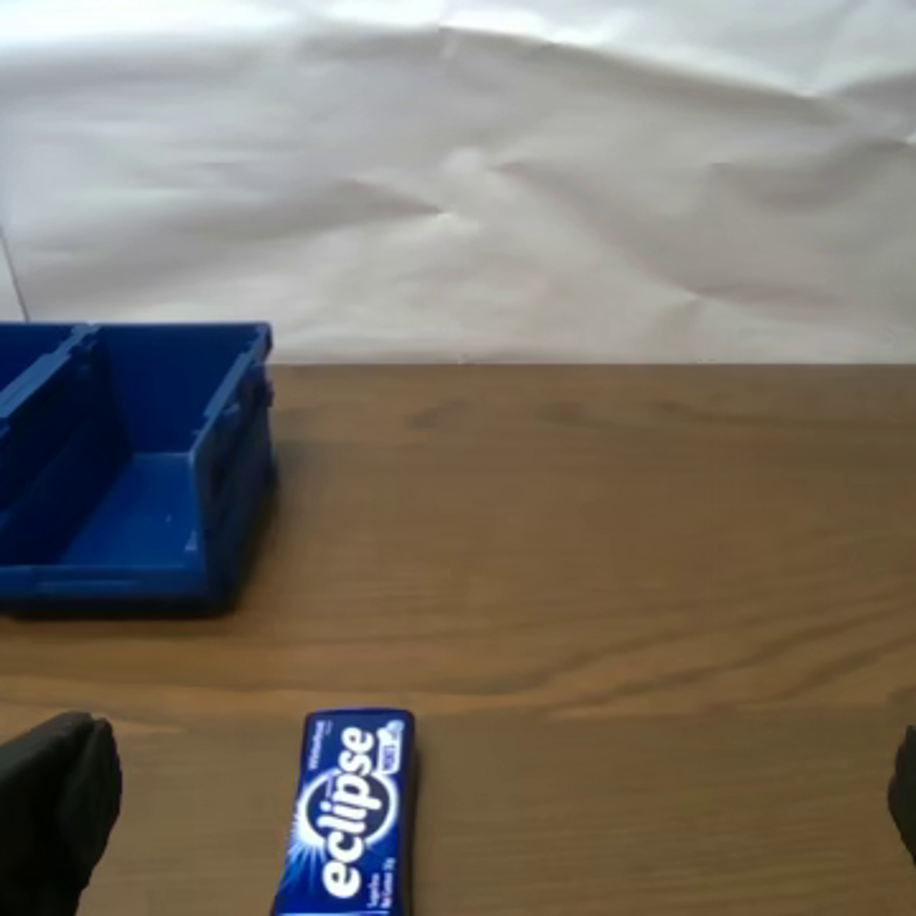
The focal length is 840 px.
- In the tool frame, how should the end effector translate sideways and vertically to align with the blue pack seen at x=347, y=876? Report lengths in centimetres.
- 5.0 centimetres to the left, then 14.5 centimetres down
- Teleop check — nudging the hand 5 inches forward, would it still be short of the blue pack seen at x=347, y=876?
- No
